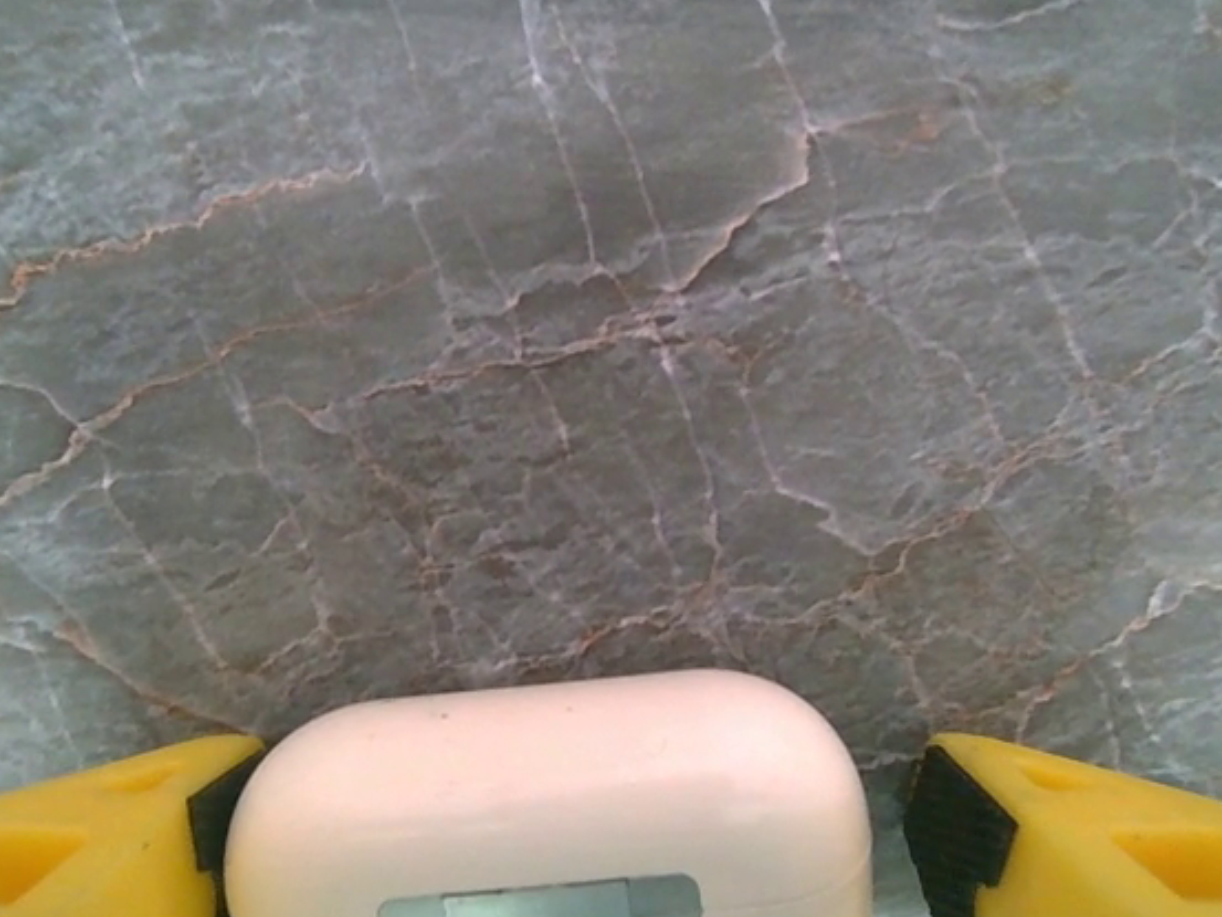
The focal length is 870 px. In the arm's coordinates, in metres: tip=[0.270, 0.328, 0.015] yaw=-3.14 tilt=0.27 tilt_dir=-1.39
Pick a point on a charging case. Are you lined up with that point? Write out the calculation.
Charging case: pixel (540, 787)
Spot straight below the gripper: (595, 772)
Error right in the image: about -0.004 m
Error up in the image: about 0.010 m
Image right, in the arm's axes = (cos(yaw), sin(yaw)) = (cos(-3.14), sin(-3.14)) = (-1.000, -0.002)
Image up, in the arm's axes = (-sin(yaw), cos(yaw)) = (0.002, -1.000)
Move = error right * image right + error up * image up = -0.004 * (-1.000, -0.002) + 0.010 * (0.002, -1.000) = (0.004, -0.010) m
Target = tip + move = (0.270, 0.328) + (0.004, -0.010) = (0.274, 0.318) m
Length of the move = sqrt(0.004^2 + (-0.010)^2) = 0.011 m
Lined up (within 0.02 m)? 0.011 < 0.02, so yes
